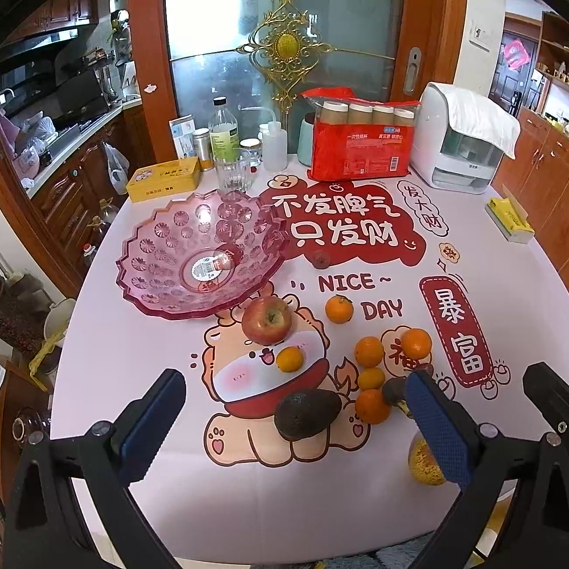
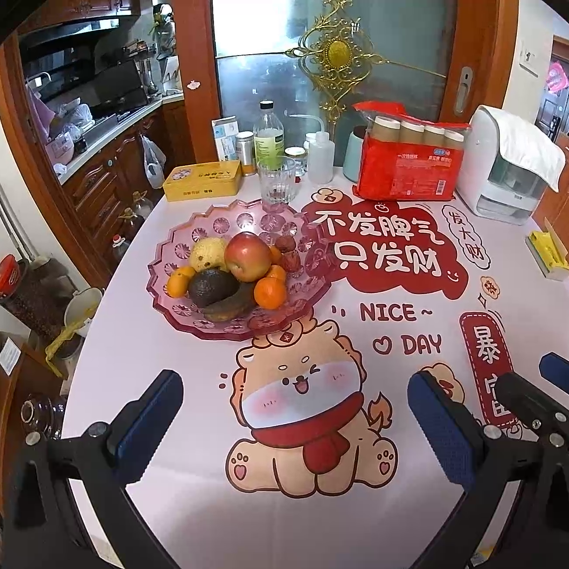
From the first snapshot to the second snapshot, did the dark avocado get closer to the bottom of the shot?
No
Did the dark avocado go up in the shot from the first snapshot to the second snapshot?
Yes
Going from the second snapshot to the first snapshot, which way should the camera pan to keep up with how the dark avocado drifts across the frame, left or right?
Right
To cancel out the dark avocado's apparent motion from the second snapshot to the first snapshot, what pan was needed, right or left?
Right
